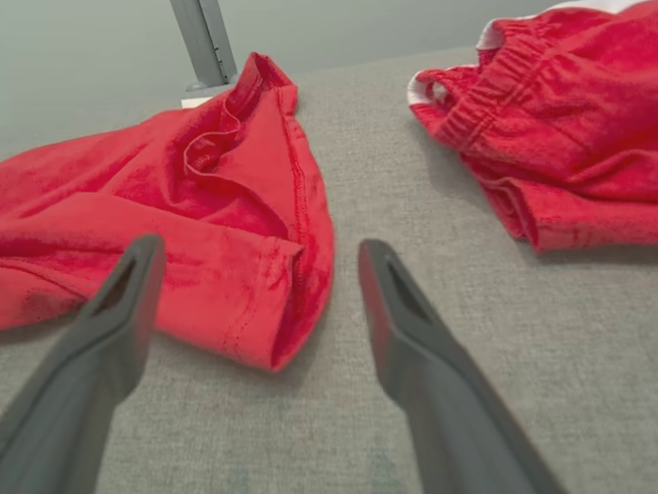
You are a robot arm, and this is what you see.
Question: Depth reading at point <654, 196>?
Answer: Seen from the camera, point <654, 196> lies at a depth of 7.5 inches.

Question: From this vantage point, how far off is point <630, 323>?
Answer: From the viewpoint of this photo, point <630, 323> is 7.2 inches away.

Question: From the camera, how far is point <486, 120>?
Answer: The image puts point <486, 120> at a depth of 8.1 inches.

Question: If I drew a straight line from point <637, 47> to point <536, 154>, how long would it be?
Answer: Straight-line distance, point <637, 47> to point <536, 154>: 4.1 inches.

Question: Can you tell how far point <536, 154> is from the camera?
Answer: Seen from the camera, point <536, 154> lies at a depth of 7.7 inches.

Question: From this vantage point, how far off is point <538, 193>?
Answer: Looking through the camera, point <538, 193> is about 7.8 inches away.

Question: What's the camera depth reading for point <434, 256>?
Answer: Seen from the camera, point <434, 256> lies at a depth of 8.4 inches.

